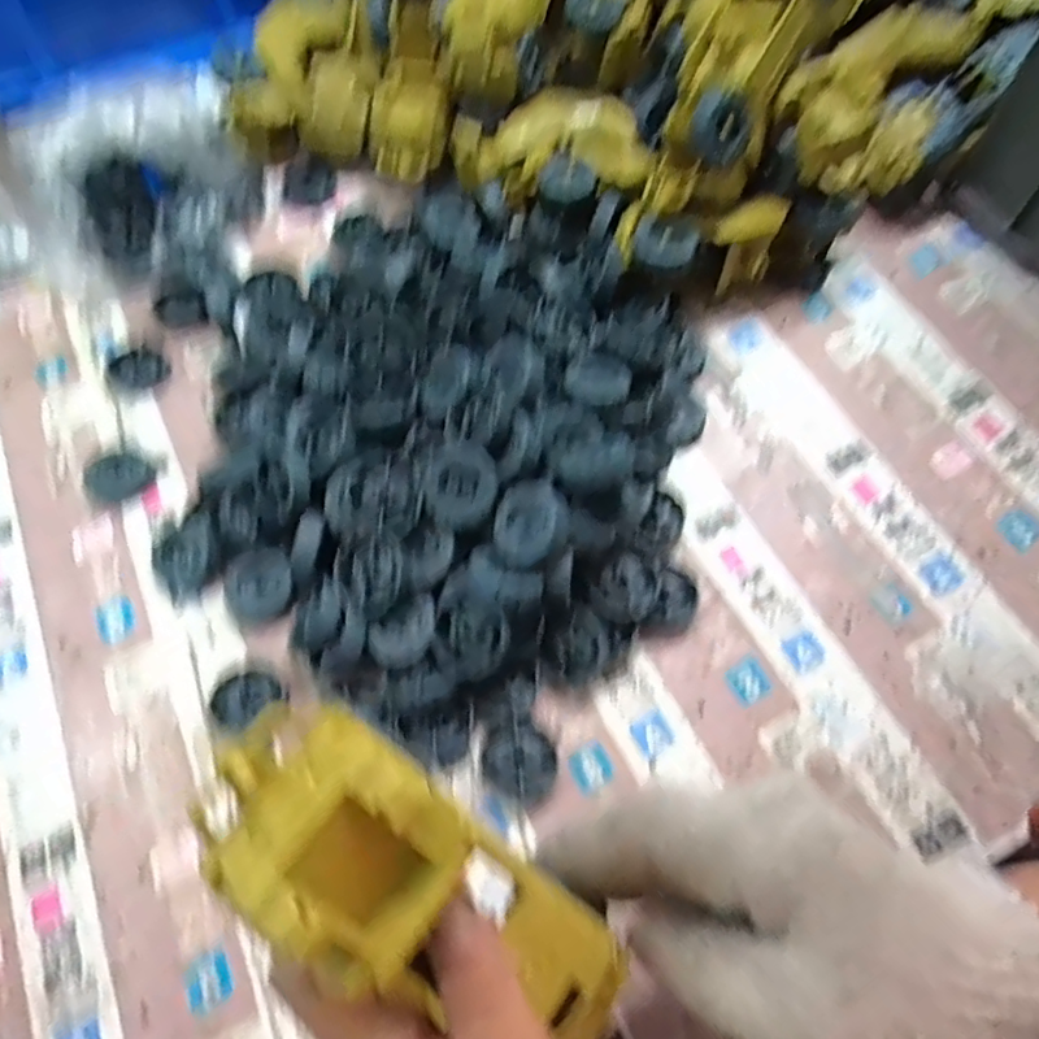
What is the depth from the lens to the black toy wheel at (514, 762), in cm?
38.0
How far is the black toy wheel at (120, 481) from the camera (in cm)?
45.3
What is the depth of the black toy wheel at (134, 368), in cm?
48.8
